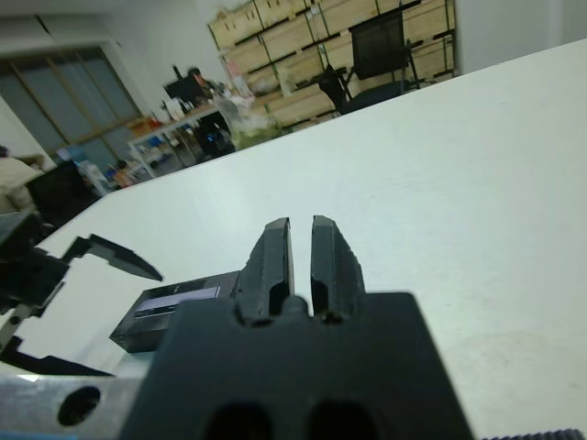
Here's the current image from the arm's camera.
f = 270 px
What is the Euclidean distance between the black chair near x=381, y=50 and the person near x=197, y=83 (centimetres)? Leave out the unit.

243.1

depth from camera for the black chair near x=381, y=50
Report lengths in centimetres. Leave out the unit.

204.1

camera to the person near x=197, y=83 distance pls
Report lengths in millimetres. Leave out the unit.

3435

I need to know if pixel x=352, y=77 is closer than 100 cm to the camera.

no

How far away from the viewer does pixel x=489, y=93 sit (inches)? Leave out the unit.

16.7

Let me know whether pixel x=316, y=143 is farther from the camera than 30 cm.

yes

